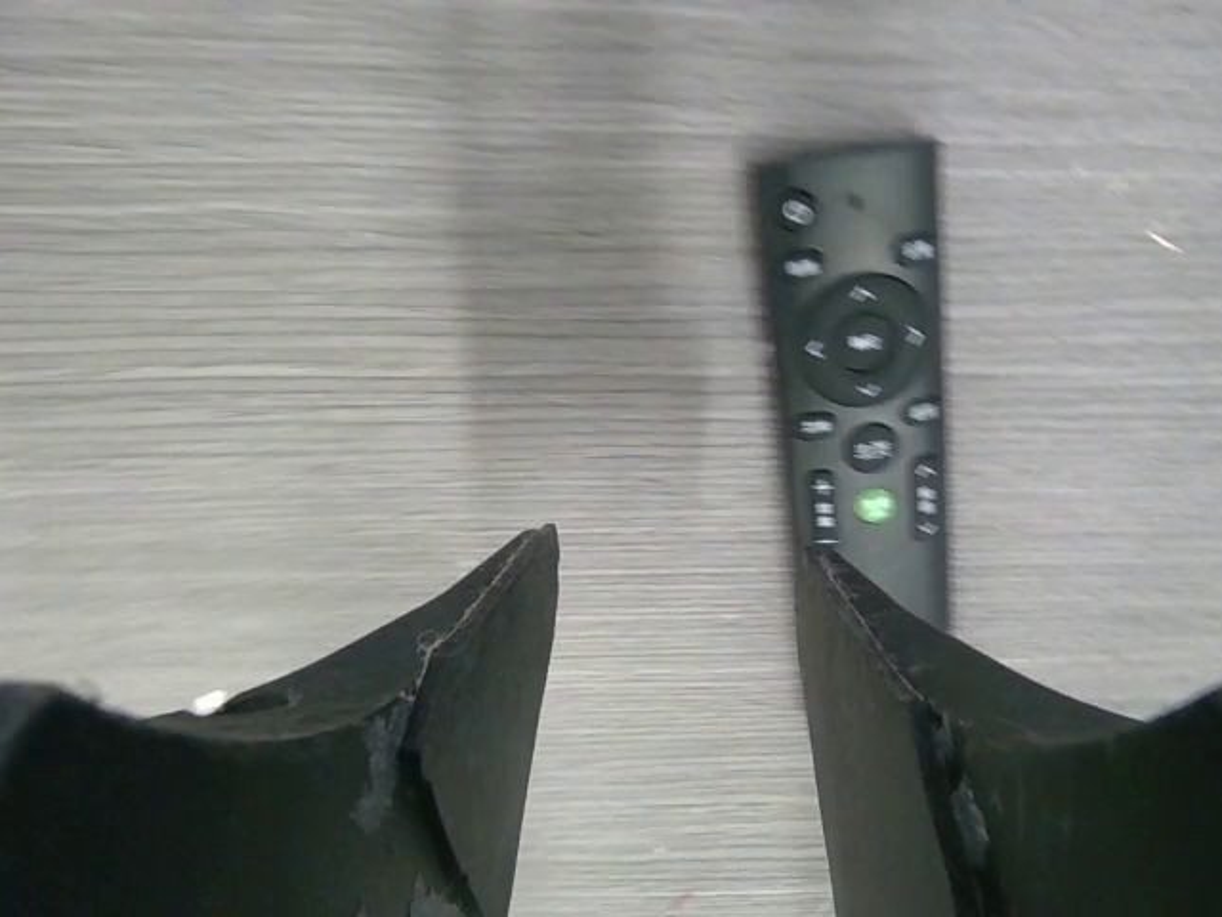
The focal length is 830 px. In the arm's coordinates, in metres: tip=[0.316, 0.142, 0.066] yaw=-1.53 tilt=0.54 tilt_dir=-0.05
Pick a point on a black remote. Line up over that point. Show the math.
Black remote: pixel (844, 195)
Going straight down, the gripper lands at: (665, 451)
Error right in the picture ~ 0.037 m
Error up in the picture ~ 0.061 m
Picture right, in the arm's axes = (cos(yaw), sin(yaw)) = (cos(-1.53), sin(-1.53)) = (0.041, -0.999)
Picture up, in the arm's axes = (-sin(yaw), cos(yaw)) = (0.999, 0.041)
Move = error right * picture right + error up * picture up = 0.037 * (0.041, -0.999) + 0.061 * (0.999, 0.041) = (0.062, -0.034) m
Target = tip + move = (0.316, 0.142) + (0.062, -0.034) = (0.378, 0.108) m
Distance to move = sqrt(0.062**2 + (-0.034)**2) = 0.071 m
Already lined up (within 0.02 m)? 0.071 >= 0.02, so no
